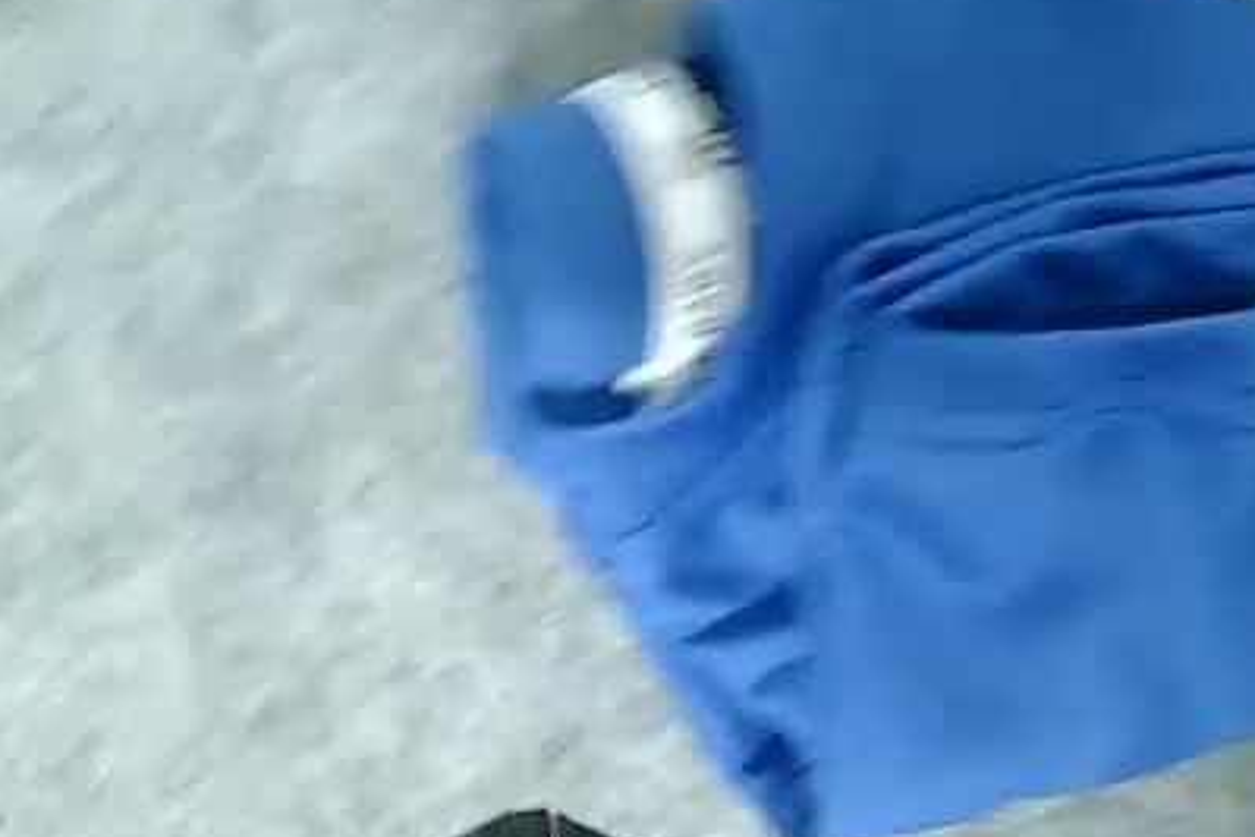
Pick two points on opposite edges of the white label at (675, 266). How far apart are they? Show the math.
Physical size ~ 4.1 cm
Edge pixels: (643, 68), (694, 375)
Apparent size = sqrt((694 - 643)**2 + (375 - 68)**2) = 311 px
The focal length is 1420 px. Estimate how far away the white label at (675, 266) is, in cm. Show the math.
Distance from the camera = focal length * physical size / apparent size = 1420 * 4.1 / 311 = 18.7 cm
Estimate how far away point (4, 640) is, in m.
0.23
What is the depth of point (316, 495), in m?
0.22
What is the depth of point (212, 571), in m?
0.22
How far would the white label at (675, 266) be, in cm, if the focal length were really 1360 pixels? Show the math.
Distance from the camera = focal length * physical size / apparent size = 1360 * 4.1 / 311 = 17.9 cm
